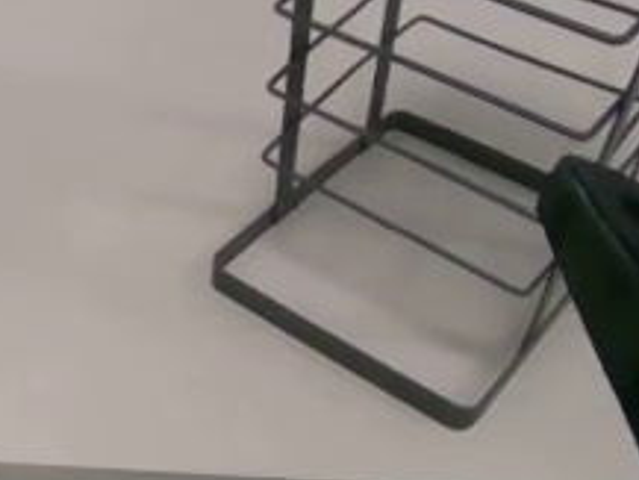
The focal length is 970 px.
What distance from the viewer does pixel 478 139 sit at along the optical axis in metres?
0.433

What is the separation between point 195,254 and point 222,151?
0.207 feet

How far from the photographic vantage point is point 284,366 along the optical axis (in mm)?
324

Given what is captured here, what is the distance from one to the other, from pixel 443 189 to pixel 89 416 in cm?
17.9

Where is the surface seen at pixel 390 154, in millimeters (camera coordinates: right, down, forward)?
(27, -35, 417)

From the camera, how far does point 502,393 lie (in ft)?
1.092

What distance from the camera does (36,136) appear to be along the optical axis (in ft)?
1.243

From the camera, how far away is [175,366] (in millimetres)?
313

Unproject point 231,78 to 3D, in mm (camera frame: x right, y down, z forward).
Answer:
(-42, -73, 436)

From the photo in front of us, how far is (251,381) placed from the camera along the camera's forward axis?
316mm

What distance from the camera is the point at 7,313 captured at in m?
0.309

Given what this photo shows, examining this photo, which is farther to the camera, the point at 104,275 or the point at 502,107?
the point at 502,107

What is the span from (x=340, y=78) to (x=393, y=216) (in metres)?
0.081

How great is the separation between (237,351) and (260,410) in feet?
0.078

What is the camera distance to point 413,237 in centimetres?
37.3

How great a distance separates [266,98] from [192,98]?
0.111 ft

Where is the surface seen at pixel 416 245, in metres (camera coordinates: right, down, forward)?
(0.034, 0.003, 0.374)

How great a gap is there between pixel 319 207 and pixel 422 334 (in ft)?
0.228

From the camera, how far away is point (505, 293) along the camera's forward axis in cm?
36.6
